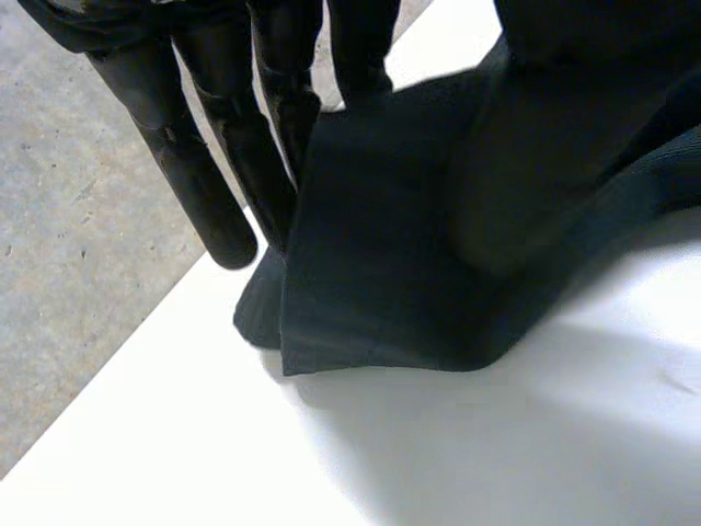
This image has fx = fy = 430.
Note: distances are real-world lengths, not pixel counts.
**Question:** How far off is the point at (102, 203) from the point at (87, 271)? Round it.
**Answer:** 0.08 meters or so.

**Question:** Camera-to-point at (87, 271) range? Round it.
**Answer:** The camera is 0.48 meters from the point at (87, 271).

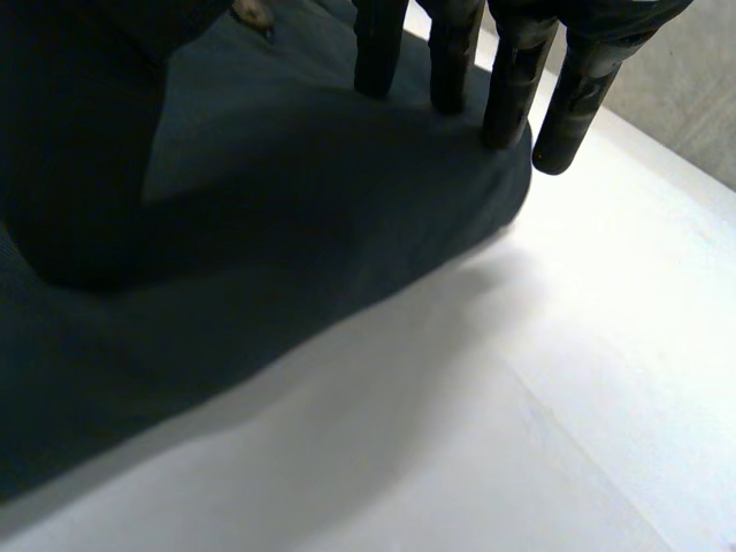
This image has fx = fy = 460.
**Question:** How far off is the point at (681, 108) from the point at (680, 99)? Round it.
**Answer:** 0.01 meters or so.

**Question:** Camera-to-point at (668, 131) range? Round it.
**Answer:** The camera is 0.57 meters from the point at (668, 131).

